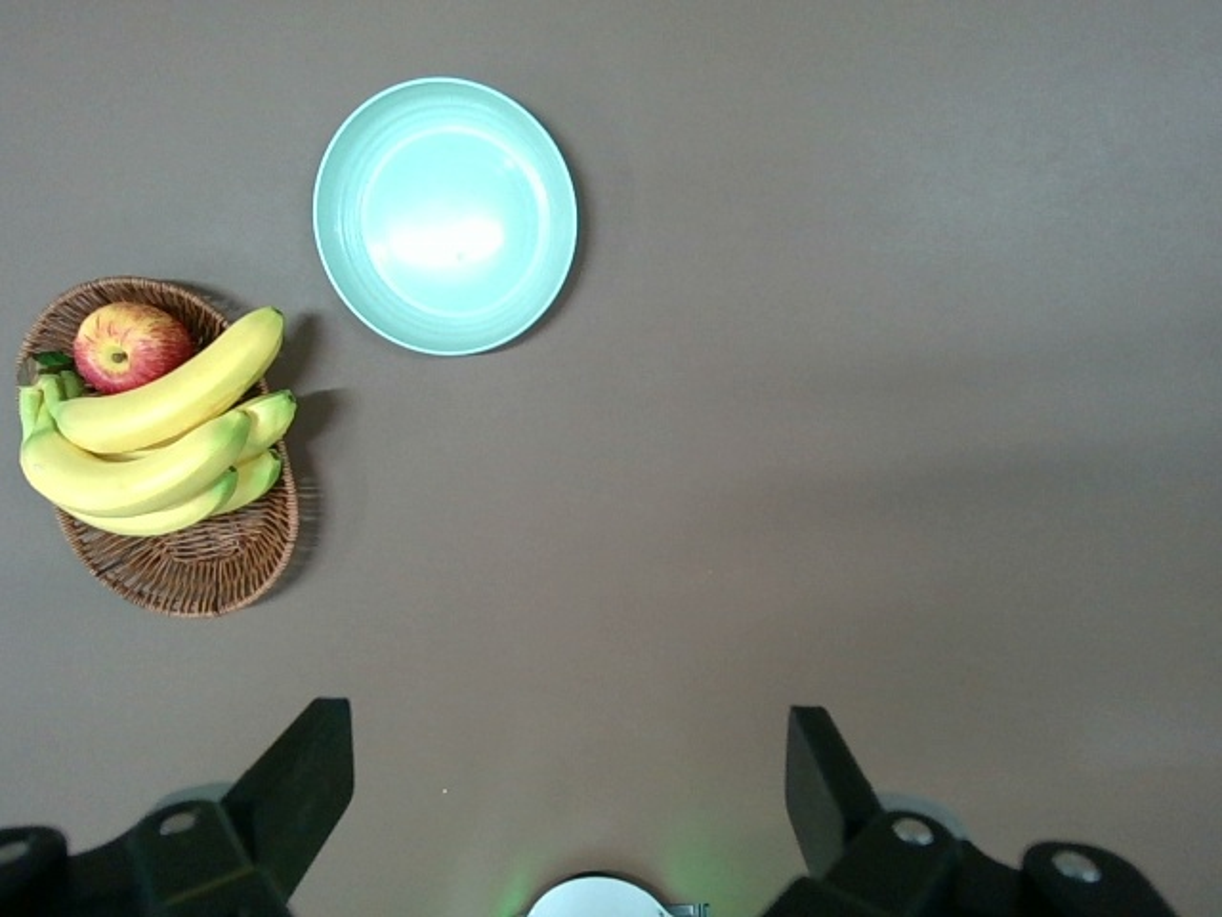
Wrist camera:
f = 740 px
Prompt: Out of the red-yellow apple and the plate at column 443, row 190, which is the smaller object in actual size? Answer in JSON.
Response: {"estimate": "red-yellow apple"}

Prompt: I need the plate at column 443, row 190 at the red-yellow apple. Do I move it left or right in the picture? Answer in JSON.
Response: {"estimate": "left"}

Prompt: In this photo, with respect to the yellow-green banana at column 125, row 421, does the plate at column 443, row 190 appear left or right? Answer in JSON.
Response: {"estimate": "right"}

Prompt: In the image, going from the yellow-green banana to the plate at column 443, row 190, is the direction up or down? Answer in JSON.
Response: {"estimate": "up"}

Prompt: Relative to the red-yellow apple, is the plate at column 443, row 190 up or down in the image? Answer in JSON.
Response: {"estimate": "up"}

